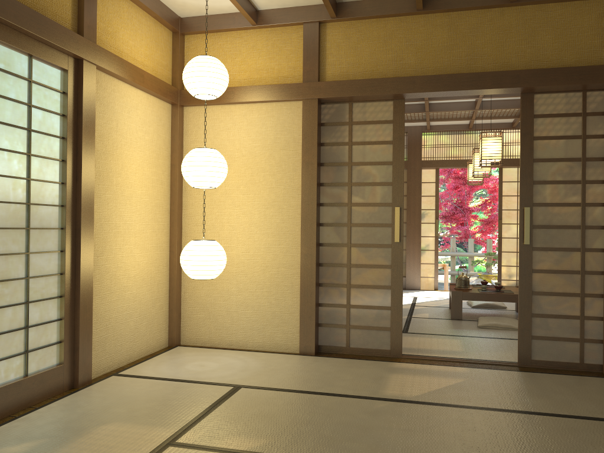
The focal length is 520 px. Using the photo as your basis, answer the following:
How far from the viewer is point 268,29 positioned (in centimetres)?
470

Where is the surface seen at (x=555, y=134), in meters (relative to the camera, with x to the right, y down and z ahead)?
(2.05, -0.75, 4.23)

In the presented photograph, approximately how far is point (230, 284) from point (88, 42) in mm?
2302

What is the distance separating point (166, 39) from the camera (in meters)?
4.73

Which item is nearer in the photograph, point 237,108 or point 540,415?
point 540,415

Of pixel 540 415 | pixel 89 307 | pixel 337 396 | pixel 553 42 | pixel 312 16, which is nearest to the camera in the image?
pixel 540 415

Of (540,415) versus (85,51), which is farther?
(85,51)

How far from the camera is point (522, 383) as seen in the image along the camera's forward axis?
3.76 metres

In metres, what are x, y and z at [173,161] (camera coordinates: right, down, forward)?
(-1.18, -0.60, 4.82)

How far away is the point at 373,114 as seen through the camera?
181 inches

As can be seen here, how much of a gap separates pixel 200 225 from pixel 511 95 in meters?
4.67

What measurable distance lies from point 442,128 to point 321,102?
5307 millimetres

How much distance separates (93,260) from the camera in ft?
12.1

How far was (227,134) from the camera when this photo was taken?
4.80 metres

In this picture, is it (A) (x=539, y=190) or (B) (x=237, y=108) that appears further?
(B) (x=237, y=108)

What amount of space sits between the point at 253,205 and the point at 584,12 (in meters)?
3.09

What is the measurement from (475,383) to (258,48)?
11.0ft

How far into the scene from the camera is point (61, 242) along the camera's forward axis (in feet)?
11.3

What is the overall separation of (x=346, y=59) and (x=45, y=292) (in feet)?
9.84

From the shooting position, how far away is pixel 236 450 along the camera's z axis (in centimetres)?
256

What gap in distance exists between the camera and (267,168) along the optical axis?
4.70 meters

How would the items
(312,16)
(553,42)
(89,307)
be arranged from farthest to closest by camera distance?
1. (312,16)
2. (553,42)
3. (89,307)

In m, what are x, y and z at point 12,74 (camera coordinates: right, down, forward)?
(-1.68, -0.88, 3.04)
